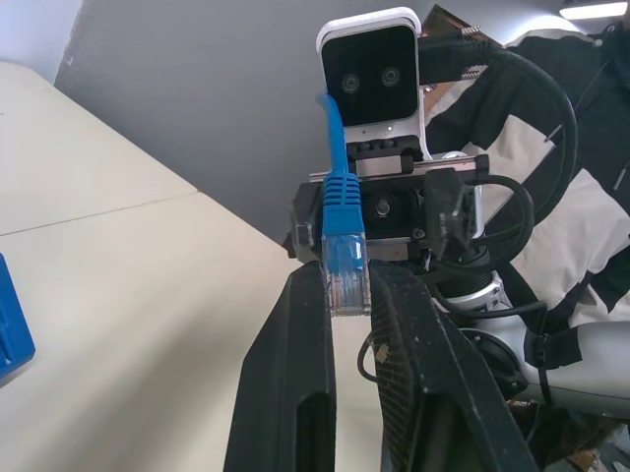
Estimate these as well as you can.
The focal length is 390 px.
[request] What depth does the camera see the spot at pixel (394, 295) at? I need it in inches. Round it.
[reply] ~3 inches
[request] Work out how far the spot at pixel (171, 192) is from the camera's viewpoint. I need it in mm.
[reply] ~646 millimetres
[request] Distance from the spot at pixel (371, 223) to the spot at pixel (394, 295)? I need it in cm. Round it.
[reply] ~10 centimetres
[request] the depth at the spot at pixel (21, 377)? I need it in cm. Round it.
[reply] ~26 centimetres
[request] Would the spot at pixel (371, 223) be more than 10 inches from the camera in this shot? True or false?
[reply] False
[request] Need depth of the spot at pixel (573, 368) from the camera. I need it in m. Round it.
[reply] ~0.30 metres
